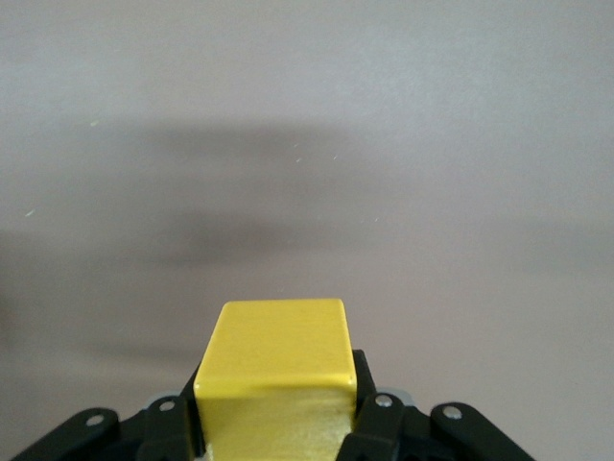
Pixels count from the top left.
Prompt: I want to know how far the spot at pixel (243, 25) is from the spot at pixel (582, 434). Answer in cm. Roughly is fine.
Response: A string stretched from the spot at pixel (243, 25) to the spot at pixel (582, 434) would measure 63 centimetres.

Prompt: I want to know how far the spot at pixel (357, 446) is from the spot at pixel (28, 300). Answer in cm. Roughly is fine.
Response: A string stretched from the spot at pixel (357, 446) to the spot at pixel (28, 300) would measure 51 centimetres.

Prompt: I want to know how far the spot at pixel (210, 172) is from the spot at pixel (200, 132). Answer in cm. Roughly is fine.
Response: A string stretched from the spot at pixel (210, 172) to the spot at pixel (200, 132) would measure 4 centimetres.

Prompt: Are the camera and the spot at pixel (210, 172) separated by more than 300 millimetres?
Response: yes

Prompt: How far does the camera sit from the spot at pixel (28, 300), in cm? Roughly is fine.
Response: The estimated depth of the spot at pixel (28, 300) from the camera is 45 centimetres.

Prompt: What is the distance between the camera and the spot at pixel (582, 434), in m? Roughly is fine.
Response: The distance between the lens and the spot at pixel (582, 434) is 0.47 metres.

